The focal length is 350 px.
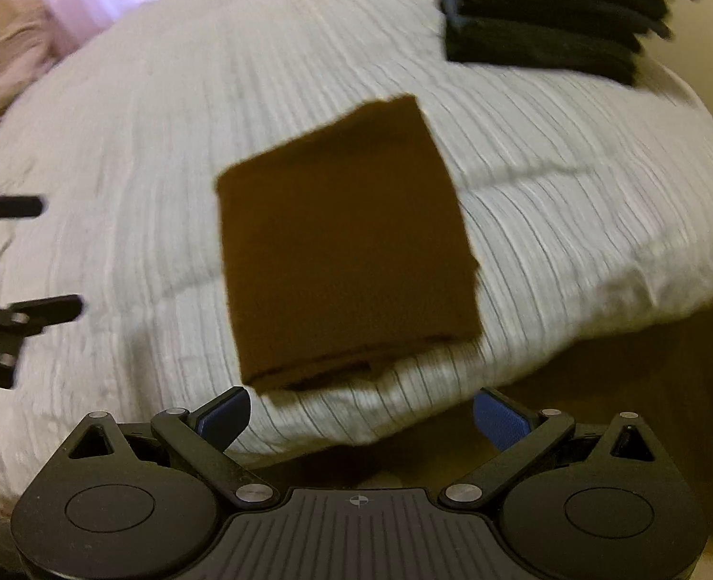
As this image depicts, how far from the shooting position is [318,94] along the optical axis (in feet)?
1.379

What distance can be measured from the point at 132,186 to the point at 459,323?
0.461 m

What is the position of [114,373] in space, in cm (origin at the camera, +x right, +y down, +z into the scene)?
(-26.8, 9.0, 31.2)

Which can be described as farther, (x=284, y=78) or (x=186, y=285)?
(x=284, y=78)

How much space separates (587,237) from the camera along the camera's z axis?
308 millimetres

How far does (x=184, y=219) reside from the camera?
1.211ft

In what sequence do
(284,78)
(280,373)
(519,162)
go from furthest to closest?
(284,78), (519,162), (280,373)

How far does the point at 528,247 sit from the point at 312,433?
26.8 cm

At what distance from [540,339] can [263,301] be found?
0.850 feet

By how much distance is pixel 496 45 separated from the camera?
0.397 meters

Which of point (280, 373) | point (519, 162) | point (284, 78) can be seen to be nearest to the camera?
point (280, 373)

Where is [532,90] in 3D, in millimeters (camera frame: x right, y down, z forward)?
(243, -277, 385)

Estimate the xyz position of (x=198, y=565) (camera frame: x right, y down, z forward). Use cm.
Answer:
(-2.3, 3.9, 3.5)

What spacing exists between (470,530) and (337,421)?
0.896 feet

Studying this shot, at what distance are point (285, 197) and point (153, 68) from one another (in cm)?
57.3

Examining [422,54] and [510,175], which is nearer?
[510,175]

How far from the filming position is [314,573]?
3.7cm

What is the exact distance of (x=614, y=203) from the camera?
317 mm

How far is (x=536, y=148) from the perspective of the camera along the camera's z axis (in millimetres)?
349

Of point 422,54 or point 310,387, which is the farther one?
point 422,54

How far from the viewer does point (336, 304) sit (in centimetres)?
27.7

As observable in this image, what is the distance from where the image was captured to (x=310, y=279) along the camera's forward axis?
0.939 feet

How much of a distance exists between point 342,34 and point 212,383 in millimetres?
557
